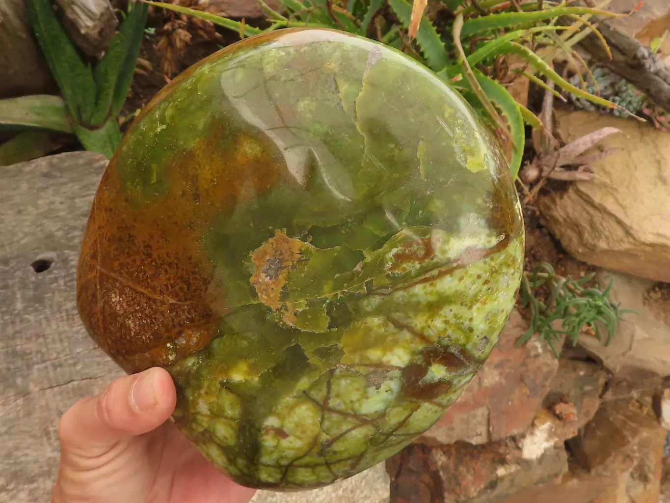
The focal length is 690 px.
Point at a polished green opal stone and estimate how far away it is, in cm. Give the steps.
Position in the image: (302, 253)
Opposite edges: (252, 485), (352, 36)
Span in the image = √((352 - 252)² + (485 - 36)²) = 460 px
Real span ≈ 22.0 cm
Depth = focal length · real span / span in the image = 690 · 22.0 / 460 = 33.0 cm
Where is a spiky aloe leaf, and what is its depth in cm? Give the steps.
Position in the image: (522, 18)
Opposite edges: (464, 27), (616, 14)
Span in the image = √((616 - 464)² + (27 - 14)²) = 153 px
Real span ≈ 11.0 cm
Depth = focal length · real span / span in the image = 690 · 11.0 / 153 = 49.6 cm
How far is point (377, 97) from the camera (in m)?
0.325
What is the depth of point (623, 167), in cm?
69.3
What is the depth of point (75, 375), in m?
0.492
